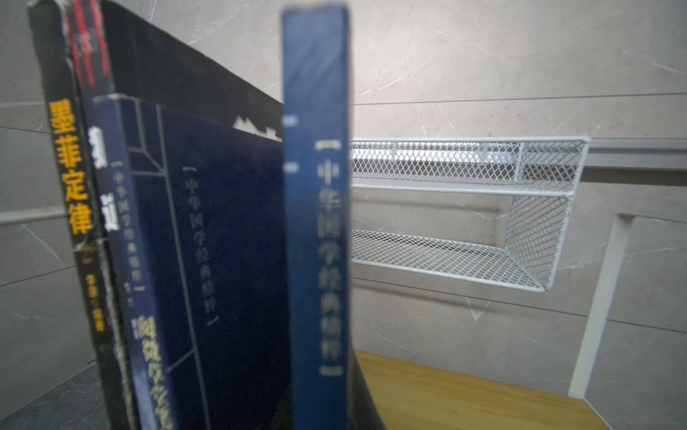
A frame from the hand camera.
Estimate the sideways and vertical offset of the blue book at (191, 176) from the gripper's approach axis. 4.2 cm left; 6.3 cm up
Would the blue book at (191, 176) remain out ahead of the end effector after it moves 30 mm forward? no
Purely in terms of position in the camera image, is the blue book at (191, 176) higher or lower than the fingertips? higher
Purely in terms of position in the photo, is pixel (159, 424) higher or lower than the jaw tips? lower
